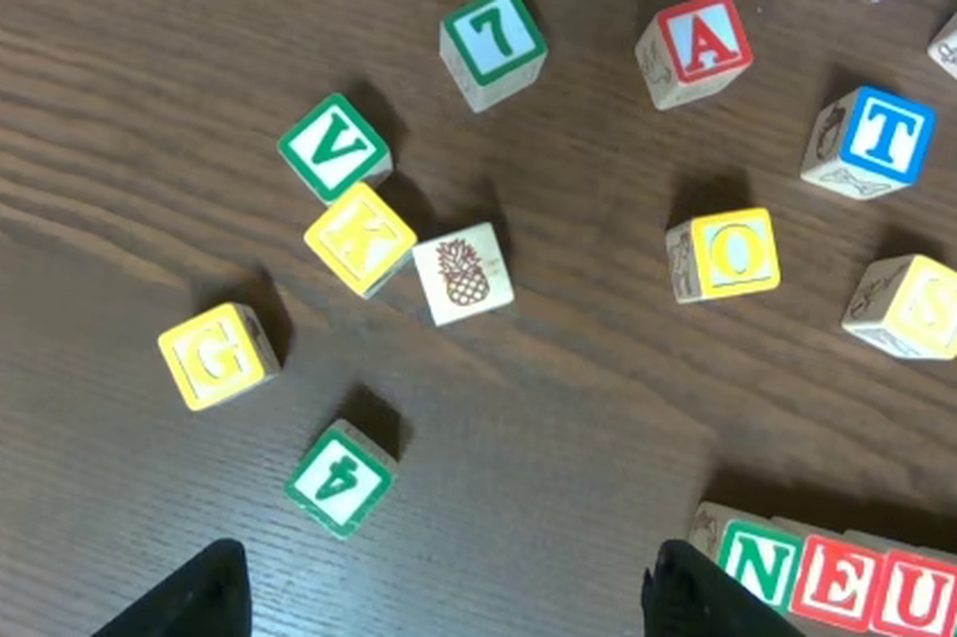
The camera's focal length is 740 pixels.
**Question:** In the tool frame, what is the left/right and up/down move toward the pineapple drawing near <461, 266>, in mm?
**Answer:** 7 mm to the right, 26 mm down

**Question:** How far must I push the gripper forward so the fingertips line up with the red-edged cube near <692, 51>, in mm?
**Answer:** about 215 mm

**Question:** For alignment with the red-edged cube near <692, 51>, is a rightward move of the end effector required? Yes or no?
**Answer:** yes

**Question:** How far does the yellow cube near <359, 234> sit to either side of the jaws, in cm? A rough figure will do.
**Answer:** 3 cm to the left

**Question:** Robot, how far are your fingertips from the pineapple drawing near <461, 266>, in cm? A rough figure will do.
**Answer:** about 18 cm

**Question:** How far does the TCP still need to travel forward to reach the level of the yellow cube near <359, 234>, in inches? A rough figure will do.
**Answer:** about 7 in

